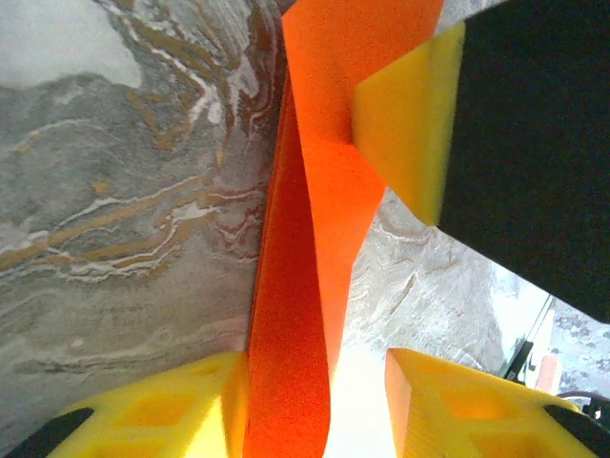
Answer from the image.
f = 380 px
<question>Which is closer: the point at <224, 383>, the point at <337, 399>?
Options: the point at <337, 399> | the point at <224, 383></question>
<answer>the point at <224, 383></answer>
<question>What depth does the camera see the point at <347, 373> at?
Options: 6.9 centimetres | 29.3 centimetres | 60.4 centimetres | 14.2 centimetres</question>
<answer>14.2 centimetres</answer>
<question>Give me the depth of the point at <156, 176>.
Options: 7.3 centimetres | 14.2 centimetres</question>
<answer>7.3 centimetres</answer>
